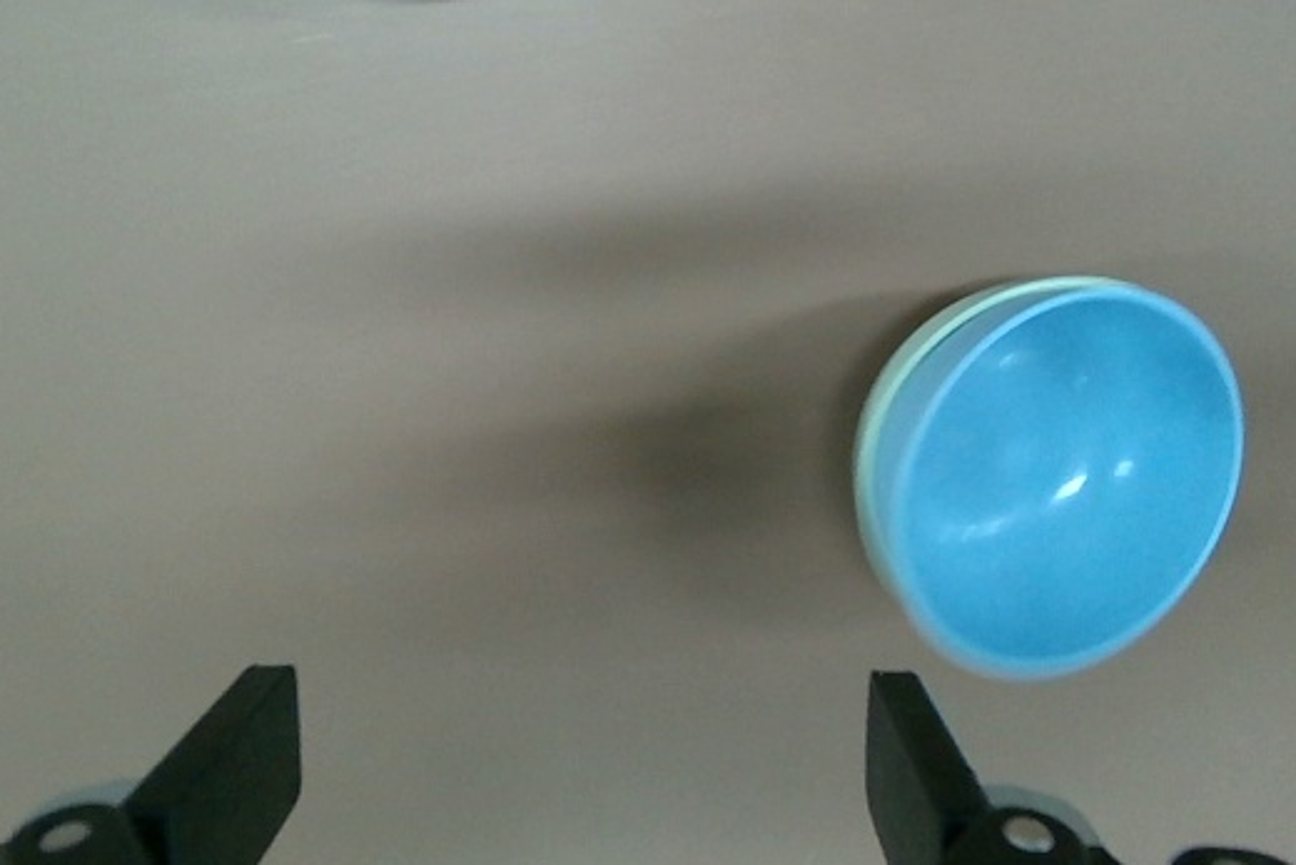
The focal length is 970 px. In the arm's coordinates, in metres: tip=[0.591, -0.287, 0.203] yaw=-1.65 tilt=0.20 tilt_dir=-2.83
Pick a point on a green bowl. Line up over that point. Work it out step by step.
Green bowl: pixel (886, 434)
Going straight down, the gripper lands at: (578, 348)
Offset right in the picture ≈ 0.104 m
Offset up in the picture ≈ -0.021 m
Picture right, in the arm's axes = (cos(yaw), sin(yaw)) = (cos(-1.65), sin(-1.65)) = (-0.079, -0.997)
Picture up, in the arm's axes = (-sin(yaw), cos(yaw)) = (0.997, -0.079)
Move = offset right × picture right + offset up × picture up = 0.104 × (-0.079, -0.997) + (-0.021) × (0.997, -0.079) = (-0.029, -0.102) m
Goal = tip + move = (0.591, -0.287) + (-0.029, -0.102) = (0.562, -0.389) m
Distance to move = √((-0.029)² + (-0.102)²) = 0.106 m
Lined up to begin with (within 0.02 m)? 0.106 ≥ 0.02, so no
